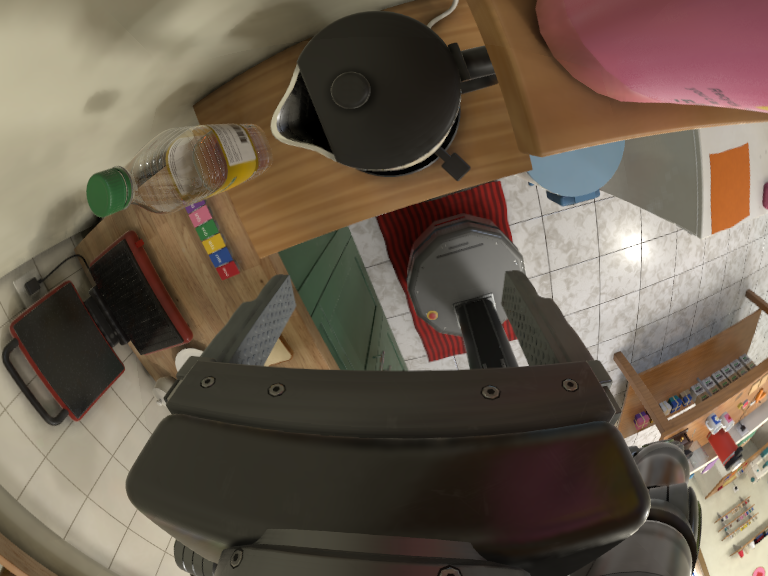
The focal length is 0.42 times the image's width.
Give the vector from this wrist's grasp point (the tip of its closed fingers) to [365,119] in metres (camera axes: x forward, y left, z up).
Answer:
(0.027, 0.019, 0.111)

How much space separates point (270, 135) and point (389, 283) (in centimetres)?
124.2

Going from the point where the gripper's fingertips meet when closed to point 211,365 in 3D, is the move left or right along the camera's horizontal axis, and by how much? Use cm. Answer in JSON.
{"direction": "left", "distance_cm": 5.5}

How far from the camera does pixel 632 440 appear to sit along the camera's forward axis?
2224mm

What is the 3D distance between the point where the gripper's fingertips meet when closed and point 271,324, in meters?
0.065

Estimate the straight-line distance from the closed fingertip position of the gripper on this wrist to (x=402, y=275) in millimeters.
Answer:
1416

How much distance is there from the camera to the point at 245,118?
38.7 cm

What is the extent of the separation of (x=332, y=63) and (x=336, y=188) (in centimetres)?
26.1

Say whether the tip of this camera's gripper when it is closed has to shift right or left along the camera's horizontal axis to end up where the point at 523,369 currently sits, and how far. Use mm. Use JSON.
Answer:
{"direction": "right", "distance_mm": 28}

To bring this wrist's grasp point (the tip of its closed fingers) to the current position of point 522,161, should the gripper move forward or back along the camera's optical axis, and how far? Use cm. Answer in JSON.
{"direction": "forward", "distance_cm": 23.0}

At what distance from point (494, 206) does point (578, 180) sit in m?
0.675

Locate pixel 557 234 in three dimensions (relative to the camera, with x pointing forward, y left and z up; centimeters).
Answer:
(142.1, -86.5, 26.7)

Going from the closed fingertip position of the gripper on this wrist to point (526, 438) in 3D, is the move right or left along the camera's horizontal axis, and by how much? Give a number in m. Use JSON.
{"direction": "right", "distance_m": 0.022}

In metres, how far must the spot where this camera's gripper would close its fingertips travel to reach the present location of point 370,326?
1.112

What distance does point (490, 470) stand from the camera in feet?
0.161

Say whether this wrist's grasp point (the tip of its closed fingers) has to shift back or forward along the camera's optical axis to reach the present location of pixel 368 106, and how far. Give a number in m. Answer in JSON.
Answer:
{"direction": "forward", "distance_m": 0.022}

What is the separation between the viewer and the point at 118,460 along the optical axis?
57.2 centimetres

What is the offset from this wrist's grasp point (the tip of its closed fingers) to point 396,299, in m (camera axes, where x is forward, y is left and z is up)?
(1.488, -0.058, -0.059)

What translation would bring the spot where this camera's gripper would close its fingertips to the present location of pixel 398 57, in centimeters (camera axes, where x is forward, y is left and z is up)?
(0.5, -0.3, 14.9)

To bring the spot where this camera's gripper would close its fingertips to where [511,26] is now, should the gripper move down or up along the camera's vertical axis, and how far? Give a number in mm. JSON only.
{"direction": "up", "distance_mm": 70}
